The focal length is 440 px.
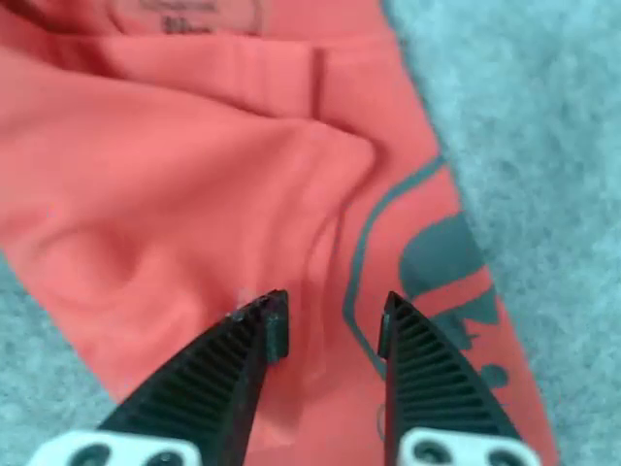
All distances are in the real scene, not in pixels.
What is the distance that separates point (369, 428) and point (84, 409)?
9.9cm

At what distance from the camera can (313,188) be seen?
12.7 centimetres

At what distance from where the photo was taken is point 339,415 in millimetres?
156

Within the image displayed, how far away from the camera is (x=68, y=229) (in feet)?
0.390

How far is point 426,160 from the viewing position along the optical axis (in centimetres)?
13.4

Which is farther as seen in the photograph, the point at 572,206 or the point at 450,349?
the point at 572,206

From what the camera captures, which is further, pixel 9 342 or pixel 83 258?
pixel 9 342

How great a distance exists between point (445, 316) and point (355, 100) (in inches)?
3.09

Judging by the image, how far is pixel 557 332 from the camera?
15.9 centimetres

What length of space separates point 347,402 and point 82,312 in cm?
9.2

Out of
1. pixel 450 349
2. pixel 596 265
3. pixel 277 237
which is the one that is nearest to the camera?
pixel 450 349

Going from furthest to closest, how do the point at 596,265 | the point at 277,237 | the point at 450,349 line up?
the point at 596,265 → the point at 277,237 → the point at 450,349

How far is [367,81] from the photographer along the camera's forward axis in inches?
4.96

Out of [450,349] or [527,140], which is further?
[527,140]

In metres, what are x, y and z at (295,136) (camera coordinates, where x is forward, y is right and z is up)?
(0.121, -0.007, 0.027)

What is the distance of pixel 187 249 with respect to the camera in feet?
0.417

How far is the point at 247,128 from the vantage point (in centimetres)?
11.7

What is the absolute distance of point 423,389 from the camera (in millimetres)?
91

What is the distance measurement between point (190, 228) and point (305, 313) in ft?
0.142

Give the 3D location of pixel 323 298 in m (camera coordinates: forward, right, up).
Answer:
(0.137, 0.001, -0.020)

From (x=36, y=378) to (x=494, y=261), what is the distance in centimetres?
15.7

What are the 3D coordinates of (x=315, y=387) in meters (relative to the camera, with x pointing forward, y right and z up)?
(0.149, -0.001, -0.052)

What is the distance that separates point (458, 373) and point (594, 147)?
3.61 inches
